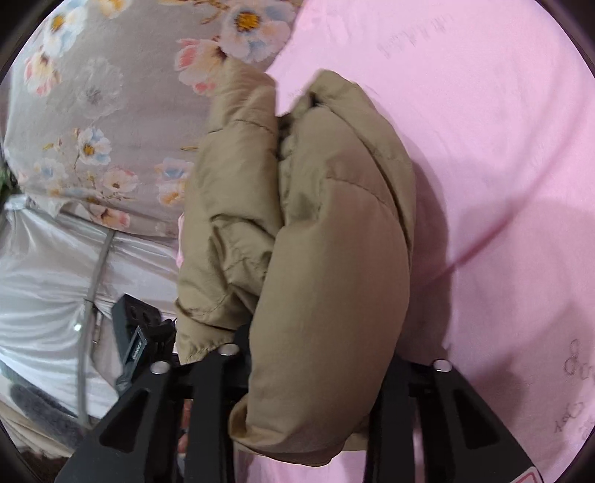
<question>For point (x=422, y=211) and point (x=290, y=77), which is farther from the camera?</question>
<answer>point (x=290, y=77)</answer>
<question>Who's farther from the camera here, point (x=197, y=67) or point (x=100, y=246)?</question>
<answer>point (x=100, y=246)</answer>
<question>How far from the camera would you say point (x=364, y=174) is? A rough figure will do. Write numbers in words.</question>
<answer>seventy-three millimetres</answer>
